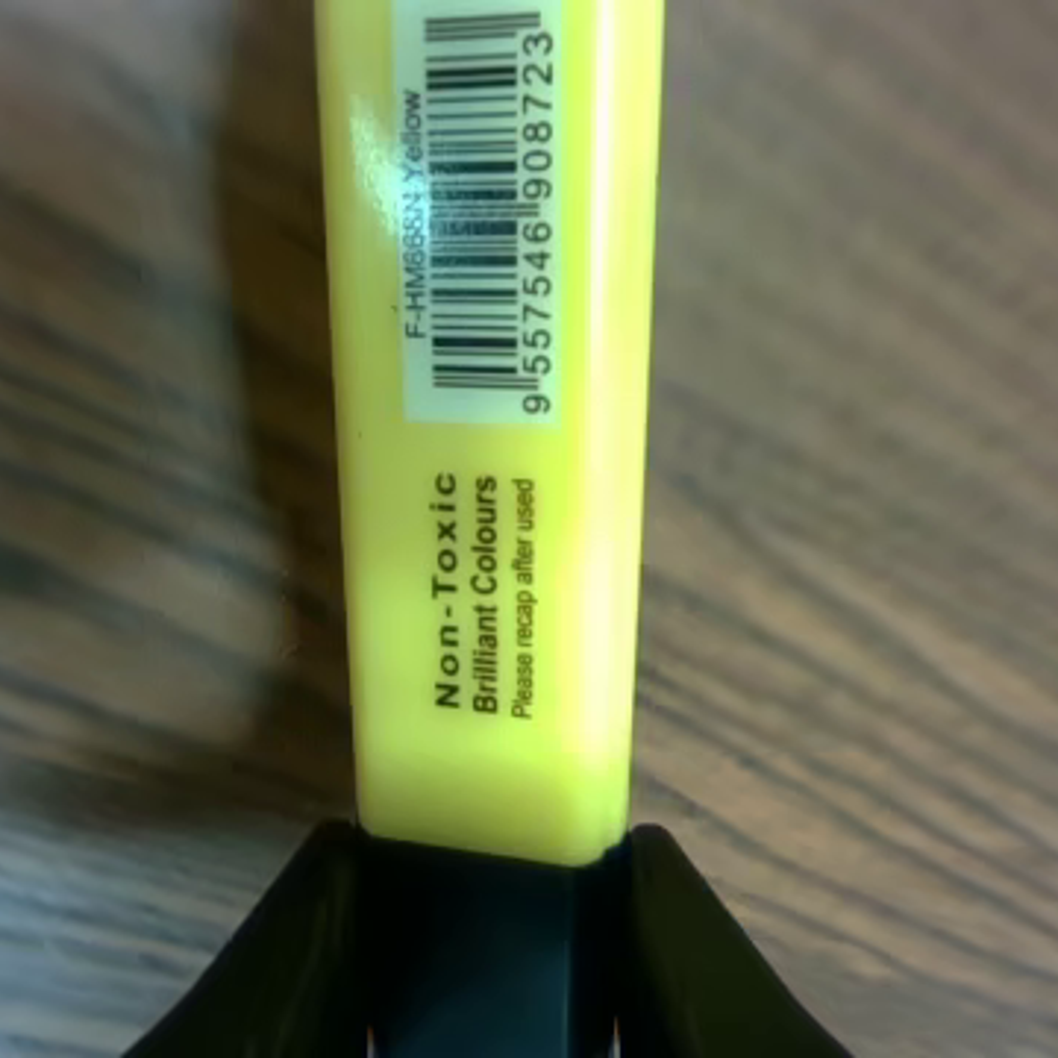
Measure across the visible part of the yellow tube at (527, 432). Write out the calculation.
Real span ≈ 2.4 cm
Opposite edges: (339, 432), (645, 432)
Apparent span = 645 − 339 = 306 px
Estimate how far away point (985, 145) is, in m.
0.126
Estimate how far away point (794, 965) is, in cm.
14.8
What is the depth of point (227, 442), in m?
0.097
